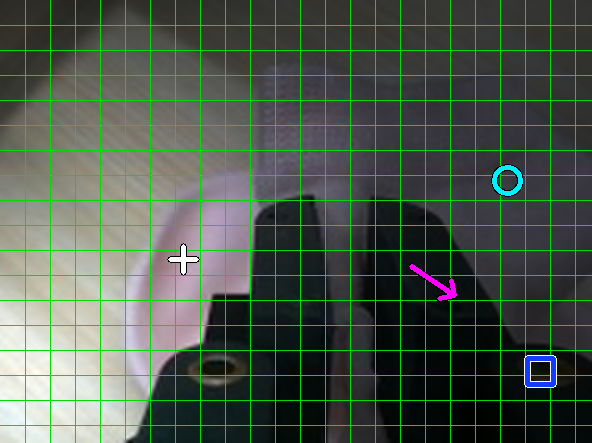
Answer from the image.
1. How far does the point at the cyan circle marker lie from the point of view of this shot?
14.4 centimetres
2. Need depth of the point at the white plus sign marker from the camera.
18.4 centimetres
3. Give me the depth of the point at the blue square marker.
7.2 centimetres
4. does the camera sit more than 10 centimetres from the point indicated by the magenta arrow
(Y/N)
N
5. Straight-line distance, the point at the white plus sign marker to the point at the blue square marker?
12.4 centimetres
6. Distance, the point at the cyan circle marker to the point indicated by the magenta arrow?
7.1 centimetres
